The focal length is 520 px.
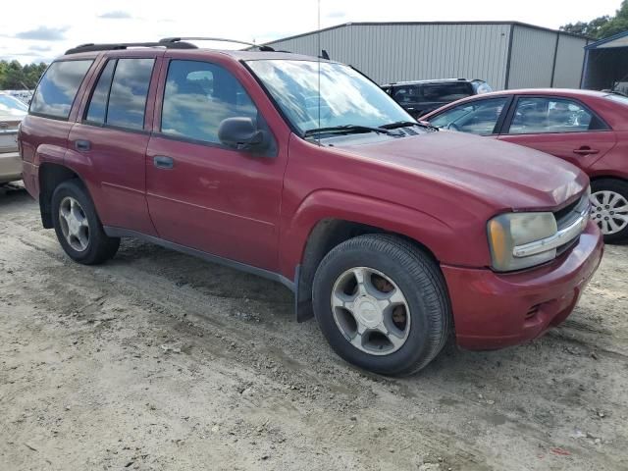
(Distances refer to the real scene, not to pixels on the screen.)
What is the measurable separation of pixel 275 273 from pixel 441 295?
45.7 inches

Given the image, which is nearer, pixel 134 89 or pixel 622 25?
pixel 134 89

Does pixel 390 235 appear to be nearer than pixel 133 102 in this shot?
Yes

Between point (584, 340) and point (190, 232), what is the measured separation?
9.13 ft

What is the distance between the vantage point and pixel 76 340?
353 centimetres

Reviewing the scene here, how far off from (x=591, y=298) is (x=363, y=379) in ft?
7.05

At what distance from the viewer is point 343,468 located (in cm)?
236

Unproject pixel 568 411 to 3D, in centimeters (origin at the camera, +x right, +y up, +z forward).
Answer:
(133, -92, 274)

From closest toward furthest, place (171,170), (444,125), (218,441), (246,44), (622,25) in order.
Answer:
(218,441), (171,170), (246,44), (444,125), (622,25)

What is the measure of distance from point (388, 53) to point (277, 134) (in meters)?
26.2

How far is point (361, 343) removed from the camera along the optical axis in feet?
10.1

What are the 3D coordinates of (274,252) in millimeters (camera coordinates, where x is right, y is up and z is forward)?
(-255, -110, 3357)

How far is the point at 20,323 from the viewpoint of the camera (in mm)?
3818

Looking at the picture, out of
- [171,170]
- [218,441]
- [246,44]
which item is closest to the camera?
[218,441]

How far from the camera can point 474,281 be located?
2.58m

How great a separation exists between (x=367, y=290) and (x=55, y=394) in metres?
1.84

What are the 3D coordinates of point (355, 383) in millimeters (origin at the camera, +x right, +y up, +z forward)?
(240, -849, 3014)

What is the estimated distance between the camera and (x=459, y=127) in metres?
6.25

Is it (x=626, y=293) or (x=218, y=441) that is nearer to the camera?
(x=218, y=441)

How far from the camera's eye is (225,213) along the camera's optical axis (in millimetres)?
3498

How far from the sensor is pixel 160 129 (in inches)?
151

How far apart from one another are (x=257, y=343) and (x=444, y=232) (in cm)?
154

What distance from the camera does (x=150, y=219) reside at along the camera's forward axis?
4.07 m
